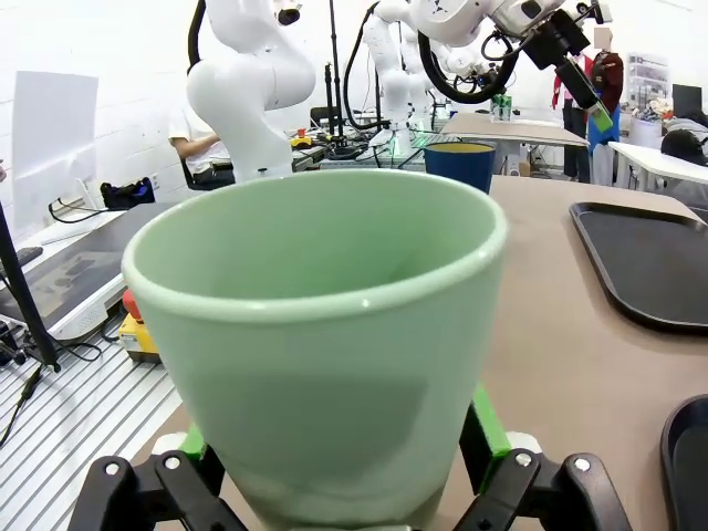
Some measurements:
what depth is the spot at pixel (115,110) at
(in meters) Reply in plain English.

Approximately 2.45 metres.

Camera distance of the spot at pixel (564,107) (meters)? Reply in plain English.

3.41 metres or so.

Looking at this photo, what's the depth of the spot at pixel (129,111) (meters)? Reply in plain English.

It's about 2.58 metres away.

